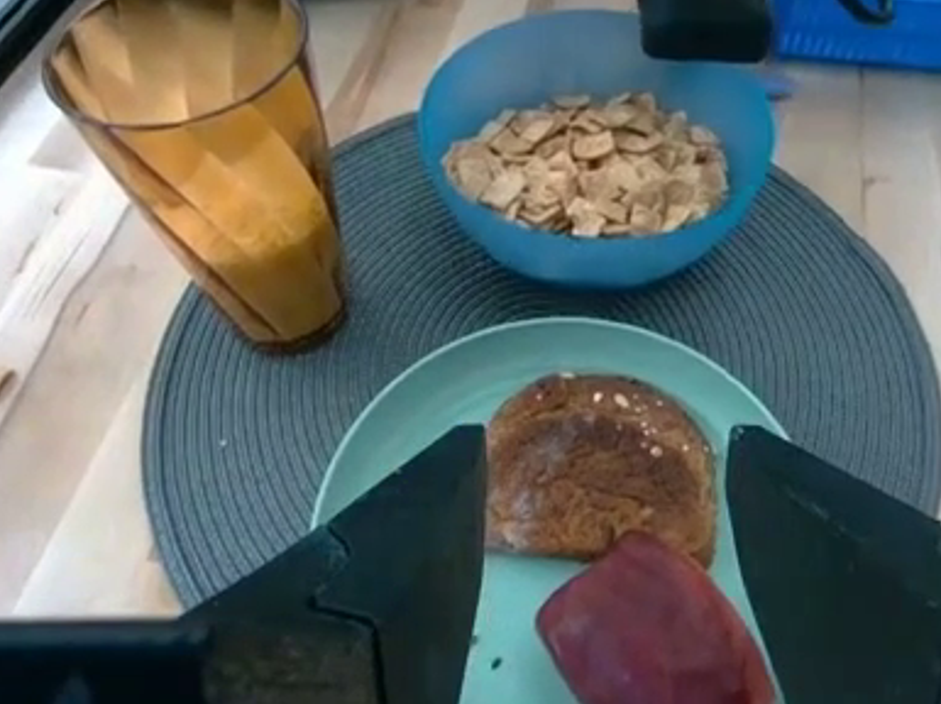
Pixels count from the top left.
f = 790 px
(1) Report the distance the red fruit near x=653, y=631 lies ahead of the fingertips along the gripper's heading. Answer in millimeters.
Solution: 112 millimeters more.
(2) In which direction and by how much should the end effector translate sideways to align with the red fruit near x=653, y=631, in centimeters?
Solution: I'd say 2.8 centimeters right.
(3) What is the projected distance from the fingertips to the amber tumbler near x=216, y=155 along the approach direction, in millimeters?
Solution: That'd be 172 millimeters.
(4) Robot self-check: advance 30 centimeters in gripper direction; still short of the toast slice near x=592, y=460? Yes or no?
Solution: No
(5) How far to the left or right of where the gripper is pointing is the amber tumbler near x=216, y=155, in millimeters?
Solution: Looks like 119 millimeters left.
